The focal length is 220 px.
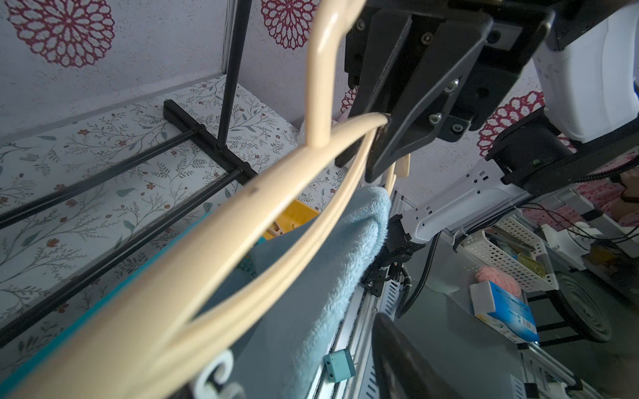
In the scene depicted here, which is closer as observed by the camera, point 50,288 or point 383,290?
point 50,288

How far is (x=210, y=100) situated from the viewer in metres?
0.71

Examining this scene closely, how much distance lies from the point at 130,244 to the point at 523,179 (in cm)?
60.9

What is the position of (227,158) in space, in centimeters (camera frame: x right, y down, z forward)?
(-19.7, -9.5, 57.3)

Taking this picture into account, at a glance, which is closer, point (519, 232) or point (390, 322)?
point (390, 322)

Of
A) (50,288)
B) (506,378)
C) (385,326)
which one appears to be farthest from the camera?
(506,378)

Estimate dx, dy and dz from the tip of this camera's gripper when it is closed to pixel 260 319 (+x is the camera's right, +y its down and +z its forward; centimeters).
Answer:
(-1.9, -0.1, 0.2)

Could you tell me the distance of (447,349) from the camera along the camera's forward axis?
0.53m

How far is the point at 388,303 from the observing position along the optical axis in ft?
1.74

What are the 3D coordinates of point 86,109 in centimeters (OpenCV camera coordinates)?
(-51.5, -19.7, 53.0)

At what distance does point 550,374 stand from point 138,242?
102.9 cm

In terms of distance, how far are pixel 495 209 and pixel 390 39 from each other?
40.7cm

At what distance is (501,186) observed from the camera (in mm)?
326

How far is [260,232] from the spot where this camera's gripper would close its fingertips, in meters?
0.06

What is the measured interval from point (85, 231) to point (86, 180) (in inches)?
3.79

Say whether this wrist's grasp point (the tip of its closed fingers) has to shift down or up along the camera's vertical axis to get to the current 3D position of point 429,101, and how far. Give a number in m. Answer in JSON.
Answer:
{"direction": "up", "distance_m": 0.093}

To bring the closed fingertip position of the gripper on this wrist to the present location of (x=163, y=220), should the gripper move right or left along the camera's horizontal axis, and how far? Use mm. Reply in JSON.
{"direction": "left", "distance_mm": 265}

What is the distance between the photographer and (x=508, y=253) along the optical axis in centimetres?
70.6

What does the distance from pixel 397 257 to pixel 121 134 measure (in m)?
0.68

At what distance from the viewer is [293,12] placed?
2.282ft

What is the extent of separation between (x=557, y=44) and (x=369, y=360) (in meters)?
0.51

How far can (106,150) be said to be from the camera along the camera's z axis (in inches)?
19.28

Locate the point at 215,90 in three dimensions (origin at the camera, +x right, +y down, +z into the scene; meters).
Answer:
(-0.294, -0.333, 0.746)

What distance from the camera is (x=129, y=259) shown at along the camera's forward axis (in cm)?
39.3

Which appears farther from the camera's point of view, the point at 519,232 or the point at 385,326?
the point at 519,232

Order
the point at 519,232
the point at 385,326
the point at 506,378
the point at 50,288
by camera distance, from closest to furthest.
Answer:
1. the point at 385,326
2. the point at 50,288
3. the point at 506,378
4. the point at 519,232

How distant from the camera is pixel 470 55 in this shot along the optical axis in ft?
0.32
